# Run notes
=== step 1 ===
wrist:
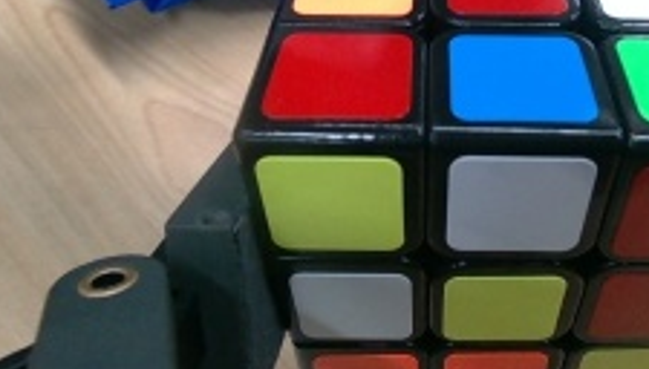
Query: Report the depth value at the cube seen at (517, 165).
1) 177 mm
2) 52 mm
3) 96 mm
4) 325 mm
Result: 2
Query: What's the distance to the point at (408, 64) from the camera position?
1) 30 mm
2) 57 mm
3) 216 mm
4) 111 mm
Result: 2
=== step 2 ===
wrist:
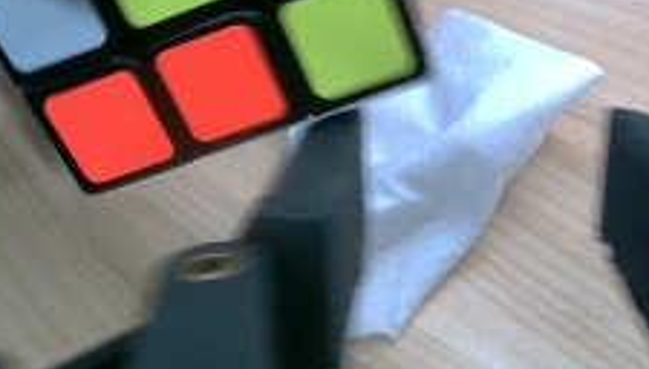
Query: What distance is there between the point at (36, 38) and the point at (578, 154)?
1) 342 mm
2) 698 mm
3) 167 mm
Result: 3
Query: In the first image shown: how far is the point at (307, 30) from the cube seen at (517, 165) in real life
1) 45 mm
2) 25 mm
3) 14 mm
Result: 2
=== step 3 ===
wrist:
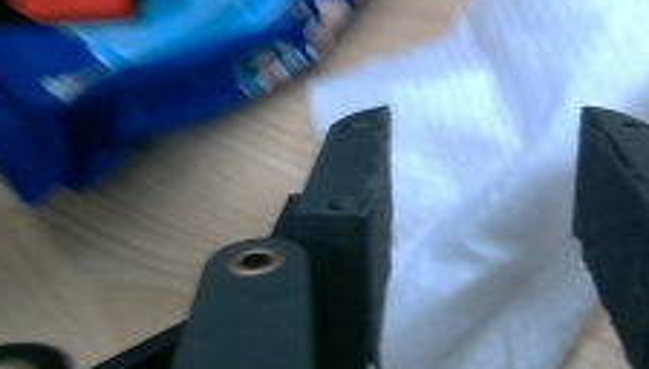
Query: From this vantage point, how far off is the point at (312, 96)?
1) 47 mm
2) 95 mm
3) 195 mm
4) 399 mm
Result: 3
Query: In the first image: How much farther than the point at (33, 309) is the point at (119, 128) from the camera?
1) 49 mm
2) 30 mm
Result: 2
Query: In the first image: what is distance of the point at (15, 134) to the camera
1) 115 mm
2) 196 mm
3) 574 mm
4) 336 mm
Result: 2
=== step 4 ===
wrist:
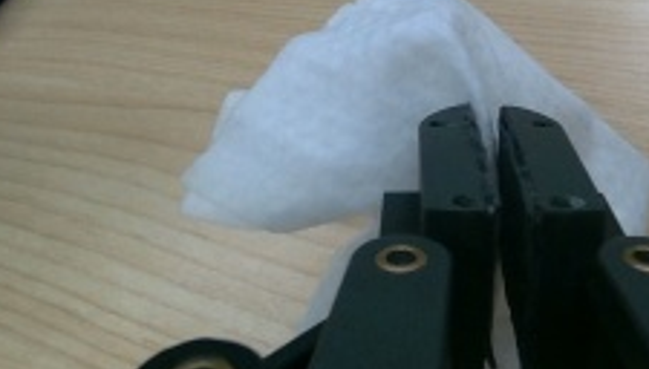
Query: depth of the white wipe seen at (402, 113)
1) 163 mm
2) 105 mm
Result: 2
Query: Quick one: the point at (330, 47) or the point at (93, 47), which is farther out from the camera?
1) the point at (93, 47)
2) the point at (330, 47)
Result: 1
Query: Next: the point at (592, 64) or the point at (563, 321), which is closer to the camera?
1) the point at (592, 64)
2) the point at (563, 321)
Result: 2
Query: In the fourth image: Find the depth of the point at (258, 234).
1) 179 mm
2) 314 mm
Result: 1
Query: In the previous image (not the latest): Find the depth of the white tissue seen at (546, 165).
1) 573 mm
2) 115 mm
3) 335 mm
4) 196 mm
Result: 2
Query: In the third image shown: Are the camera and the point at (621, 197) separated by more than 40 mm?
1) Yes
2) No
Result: 1
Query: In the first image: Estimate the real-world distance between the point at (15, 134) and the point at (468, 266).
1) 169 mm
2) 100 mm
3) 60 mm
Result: 1
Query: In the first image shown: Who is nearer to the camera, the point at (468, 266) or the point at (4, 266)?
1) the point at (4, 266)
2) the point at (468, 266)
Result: 2
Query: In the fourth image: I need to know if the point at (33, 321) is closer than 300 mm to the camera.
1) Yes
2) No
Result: 1
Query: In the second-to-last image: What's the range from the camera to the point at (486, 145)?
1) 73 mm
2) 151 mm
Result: 2
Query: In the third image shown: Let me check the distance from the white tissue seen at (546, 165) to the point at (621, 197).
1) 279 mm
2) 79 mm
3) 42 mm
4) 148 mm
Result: 3
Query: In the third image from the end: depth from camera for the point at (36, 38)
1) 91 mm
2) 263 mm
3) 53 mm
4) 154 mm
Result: 1
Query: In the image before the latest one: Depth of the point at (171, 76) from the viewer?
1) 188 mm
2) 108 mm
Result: 1
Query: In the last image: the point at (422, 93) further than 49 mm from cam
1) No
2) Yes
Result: 2
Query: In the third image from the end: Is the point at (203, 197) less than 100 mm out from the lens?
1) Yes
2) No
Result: 2
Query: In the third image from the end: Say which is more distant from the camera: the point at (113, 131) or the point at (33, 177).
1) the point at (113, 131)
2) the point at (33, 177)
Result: 2
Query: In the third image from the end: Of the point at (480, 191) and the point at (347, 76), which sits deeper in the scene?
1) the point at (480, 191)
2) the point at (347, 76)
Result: 1
